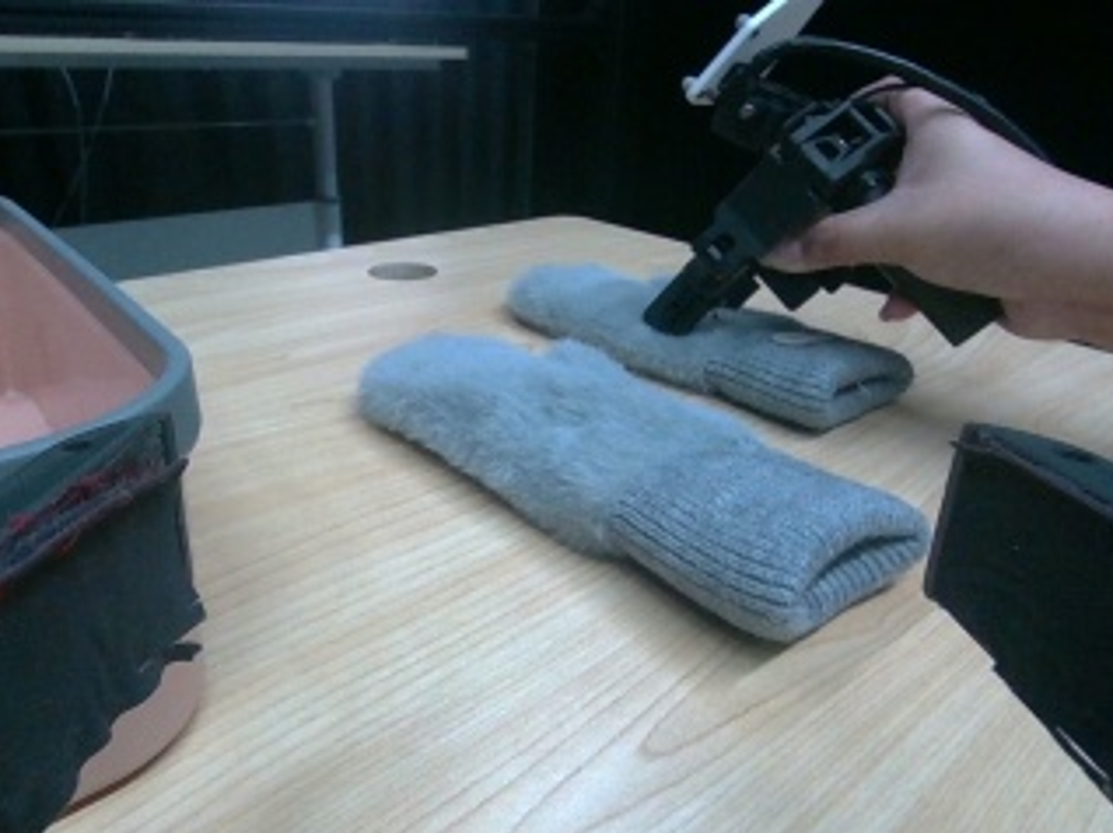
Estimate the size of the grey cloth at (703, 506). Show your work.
Real size ≈ 20.5 cm
Edge pixels: (388, 353), (876, 591)
Size in pixels = √((876 - 388)² + (591 - 353)²) = 543 px
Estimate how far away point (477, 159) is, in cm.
210.2
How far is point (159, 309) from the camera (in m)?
0.462
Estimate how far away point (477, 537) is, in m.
0.257
